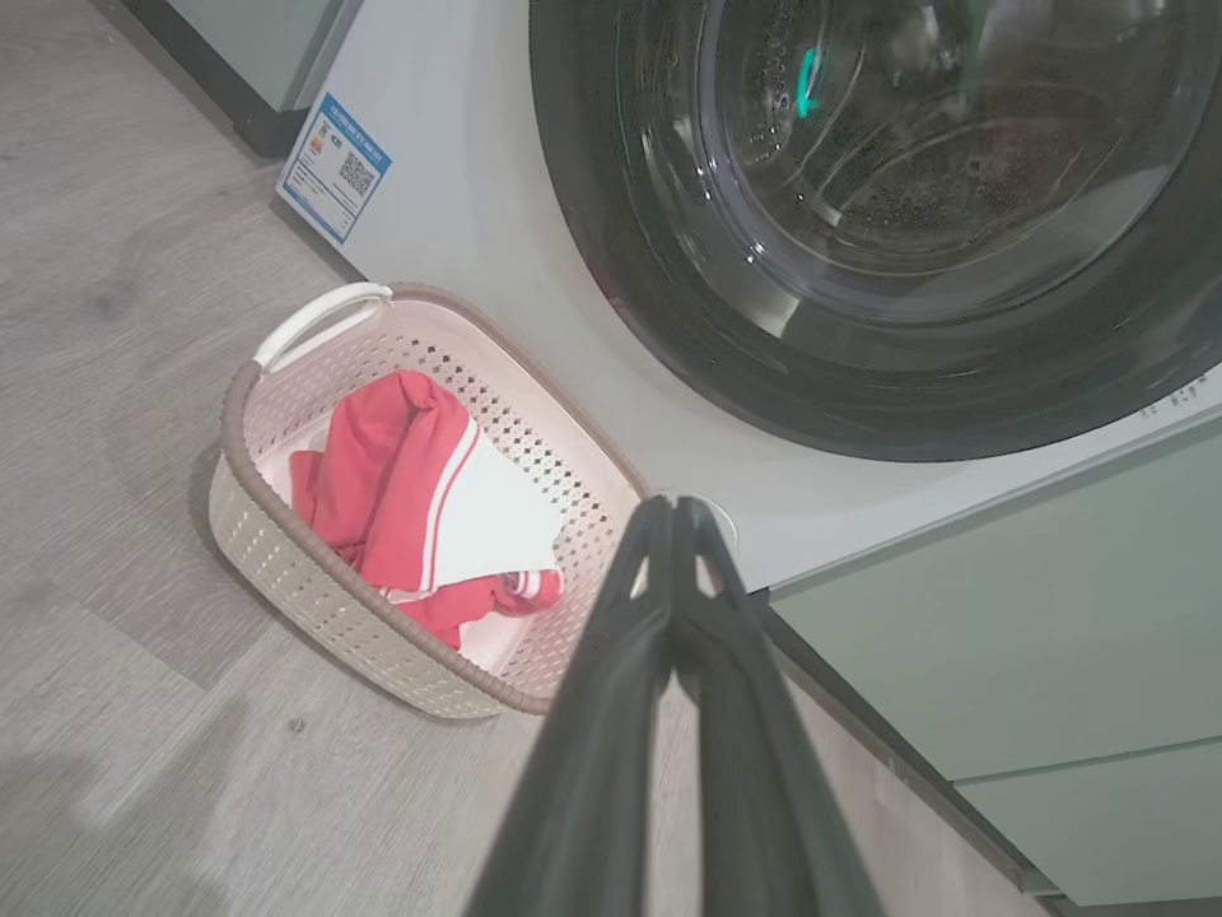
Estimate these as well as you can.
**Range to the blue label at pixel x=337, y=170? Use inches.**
Approx. 21.0 in.

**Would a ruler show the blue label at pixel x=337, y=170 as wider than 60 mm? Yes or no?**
Yes.

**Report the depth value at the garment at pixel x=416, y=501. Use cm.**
Approx. 44.8 cm.

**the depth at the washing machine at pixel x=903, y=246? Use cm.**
Approx. 46.7 cm.

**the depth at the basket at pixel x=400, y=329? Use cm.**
Approx. 48.4 cm.

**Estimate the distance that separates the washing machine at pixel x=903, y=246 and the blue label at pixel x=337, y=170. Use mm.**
Approx. 483 mm.

